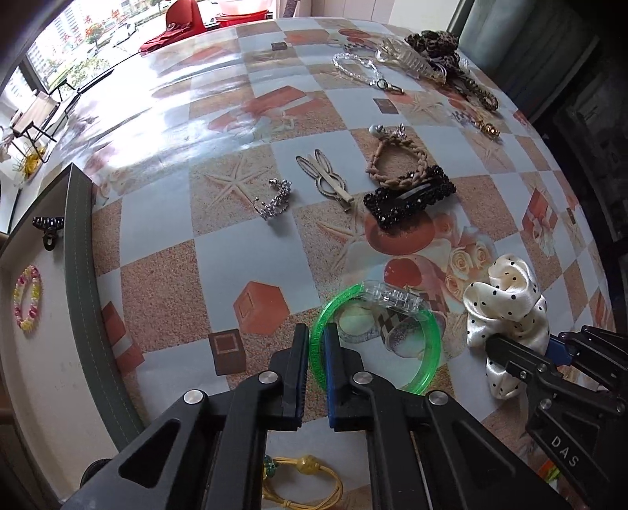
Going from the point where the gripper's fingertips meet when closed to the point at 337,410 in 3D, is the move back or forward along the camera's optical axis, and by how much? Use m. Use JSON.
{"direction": "back", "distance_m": 0.065}

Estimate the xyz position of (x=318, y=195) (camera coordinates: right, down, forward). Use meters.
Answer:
(0.001, -0.048, 0.157)

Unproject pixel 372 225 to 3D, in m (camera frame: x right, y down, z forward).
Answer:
(0.037, -0.028, 0.154)

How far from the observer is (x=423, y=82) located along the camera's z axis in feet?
0.714

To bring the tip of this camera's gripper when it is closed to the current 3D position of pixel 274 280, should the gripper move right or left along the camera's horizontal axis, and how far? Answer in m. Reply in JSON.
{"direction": "left", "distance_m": 0.025}

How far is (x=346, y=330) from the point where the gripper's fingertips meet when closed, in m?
0.018

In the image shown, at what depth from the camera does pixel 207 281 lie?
0.136 metres

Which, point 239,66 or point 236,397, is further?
point 239,66

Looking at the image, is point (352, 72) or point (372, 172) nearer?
point (372, 172)

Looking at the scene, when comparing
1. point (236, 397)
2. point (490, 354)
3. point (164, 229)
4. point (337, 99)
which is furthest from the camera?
point (337, 99)

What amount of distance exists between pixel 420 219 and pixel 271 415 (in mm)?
152

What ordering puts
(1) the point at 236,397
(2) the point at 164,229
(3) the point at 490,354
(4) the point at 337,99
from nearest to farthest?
(1) the point at 236,397
(3) the point at 490,354
(2) the point at 164,229
(4) the point at 337,99

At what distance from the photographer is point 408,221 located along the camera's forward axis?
15.7 centimetres

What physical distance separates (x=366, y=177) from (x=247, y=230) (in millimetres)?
92

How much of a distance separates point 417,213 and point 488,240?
6.9 cm

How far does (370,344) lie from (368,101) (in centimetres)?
21.6

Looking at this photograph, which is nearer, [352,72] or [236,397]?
[236,397]

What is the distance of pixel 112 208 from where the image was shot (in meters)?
0.144

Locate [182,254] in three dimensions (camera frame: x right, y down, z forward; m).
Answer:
(-0.087, -0.009, 0.139)

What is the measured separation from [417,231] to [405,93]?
17.7 centimetres

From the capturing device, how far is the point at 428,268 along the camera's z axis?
0.490ft

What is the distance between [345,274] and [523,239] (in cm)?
18.2

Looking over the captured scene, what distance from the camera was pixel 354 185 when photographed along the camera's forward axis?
161mm

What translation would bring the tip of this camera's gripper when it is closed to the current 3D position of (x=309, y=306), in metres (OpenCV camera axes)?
(-0.004, -0.013, 0.007)

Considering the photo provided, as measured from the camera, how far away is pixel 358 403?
0.224ft

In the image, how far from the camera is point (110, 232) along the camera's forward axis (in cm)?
13.9

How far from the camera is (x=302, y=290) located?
139 mm
